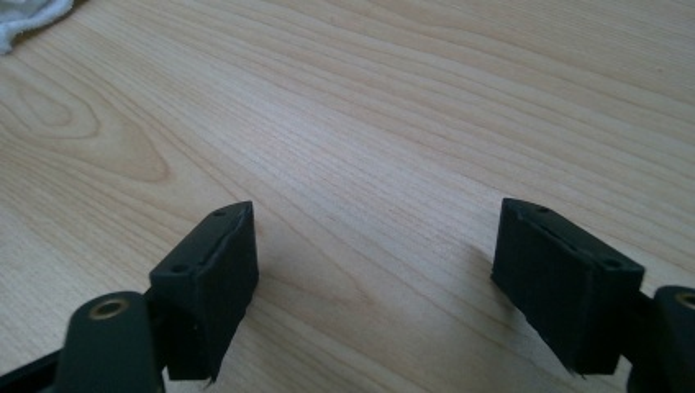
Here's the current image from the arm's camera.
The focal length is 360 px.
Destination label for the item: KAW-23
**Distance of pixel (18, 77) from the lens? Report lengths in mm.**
Roughly 147mm.

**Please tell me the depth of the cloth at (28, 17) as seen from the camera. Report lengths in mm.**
Estimated at 167mm.

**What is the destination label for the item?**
The destination label is KAW-23.

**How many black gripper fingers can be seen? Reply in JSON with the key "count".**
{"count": 2}

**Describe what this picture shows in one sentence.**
An open black gripper is over a light wood-grain surface, with a bit of pale fabric showing in the top left corner.

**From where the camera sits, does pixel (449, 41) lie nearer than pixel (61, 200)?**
No.

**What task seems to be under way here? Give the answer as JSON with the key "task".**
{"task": "unclear; the gripper is open and holding nothing"}

